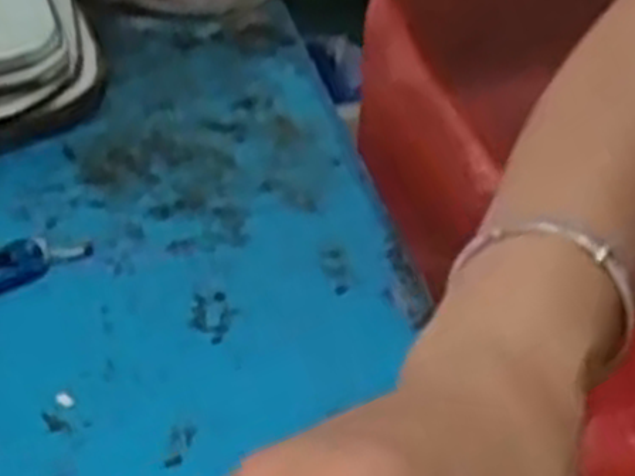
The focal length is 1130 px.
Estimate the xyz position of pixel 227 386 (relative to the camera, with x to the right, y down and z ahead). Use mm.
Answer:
(-31, 51, 388)

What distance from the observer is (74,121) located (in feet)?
1.848

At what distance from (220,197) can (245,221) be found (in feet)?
0.073

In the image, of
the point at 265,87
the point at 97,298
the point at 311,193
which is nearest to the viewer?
the point at 97,298

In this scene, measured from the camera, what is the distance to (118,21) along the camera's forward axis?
0.675m

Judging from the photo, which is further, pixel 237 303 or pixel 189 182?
pixel 189 182

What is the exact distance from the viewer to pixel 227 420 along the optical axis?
14.60 inches

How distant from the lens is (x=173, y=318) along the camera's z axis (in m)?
0.419

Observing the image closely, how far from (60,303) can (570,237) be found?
20.0 cm

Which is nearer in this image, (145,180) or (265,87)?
(145,180)

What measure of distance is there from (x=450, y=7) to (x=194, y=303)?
318mm

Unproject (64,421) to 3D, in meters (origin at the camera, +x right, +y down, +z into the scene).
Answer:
(-0.084, 0.061, 0.368)

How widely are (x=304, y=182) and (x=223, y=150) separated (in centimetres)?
5.1

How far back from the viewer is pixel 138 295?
43.4 cm

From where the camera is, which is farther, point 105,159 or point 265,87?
point 265,87

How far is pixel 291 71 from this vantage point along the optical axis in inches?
24.94

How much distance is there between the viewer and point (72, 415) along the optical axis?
0.370m

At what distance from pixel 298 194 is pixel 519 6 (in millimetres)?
245

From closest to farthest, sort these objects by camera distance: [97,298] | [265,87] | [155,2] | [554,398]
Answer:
1. [554,398]
2. [97,298]
3. [265,87]
4. [155,2]

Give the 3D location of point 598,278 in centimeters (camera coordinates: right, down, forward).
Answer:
(7.7, 1.1, 31.6)

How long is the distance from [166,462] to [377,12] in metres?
0.270

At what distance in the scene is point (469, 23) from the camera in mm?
693

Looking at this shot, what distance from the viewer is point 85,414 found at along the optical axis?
37.1cm
